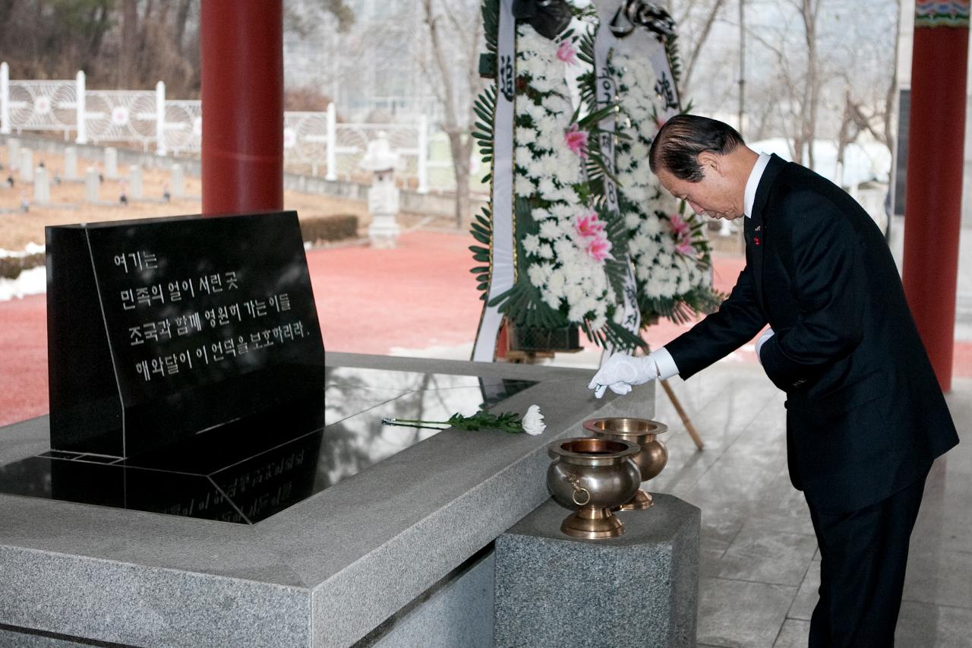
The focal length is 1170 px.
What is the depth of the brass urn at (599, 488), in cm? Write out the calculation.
Endpoints: (593, 437), (593, 539)
Actual size ≈ 22.5 cm
Size in pixels = 539 - 437 = 102 px
Depth = focal length × actual size / size in pixels = 1170 × 22.5 / 102 = 258.1 cm
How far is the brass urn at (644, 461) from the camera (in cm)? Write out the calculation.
Endpoints: (625, 417), (625, 510)
Actual size ≈ 23.4 cm
Size in pixels = 510 - 417 = 93 px
Depth = focal length × actual size / size in pixels = 1170 × 23.4 / 93 = 294.4 cm
